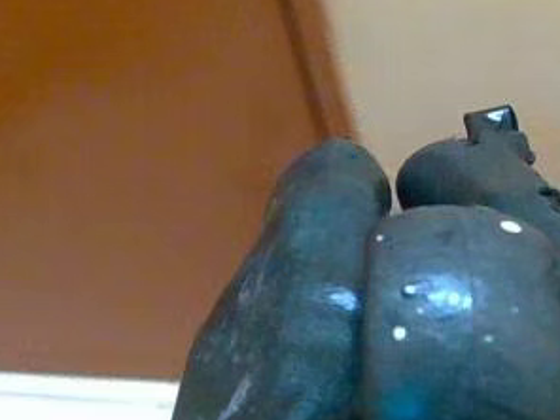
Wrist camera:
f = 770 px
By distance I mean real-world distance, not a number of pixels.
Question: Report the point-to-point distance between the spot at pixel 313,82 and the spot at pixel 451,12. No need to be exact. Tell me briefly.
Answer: Straight line: 6 inches.

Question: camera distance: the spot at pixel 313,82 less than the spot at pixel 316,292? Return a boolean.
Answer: false

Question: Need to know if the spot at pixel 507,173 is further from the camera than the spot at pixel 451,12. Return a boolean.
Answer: false

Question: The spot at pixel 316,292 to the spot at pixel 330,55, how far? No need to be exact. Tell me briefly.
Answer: Roughly 26 inches in a straight line.

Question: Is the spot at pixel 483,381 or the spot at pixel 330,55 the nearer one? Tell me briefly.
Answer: The spot at pixel 483,381 is closest.

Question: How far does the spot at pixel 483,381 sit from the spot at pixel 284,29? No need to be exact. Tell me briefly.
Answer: Looks like 26 inches.

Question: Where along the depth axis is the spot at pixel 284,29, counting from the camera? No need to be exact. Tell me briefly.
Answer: About 27 inches from the camera.

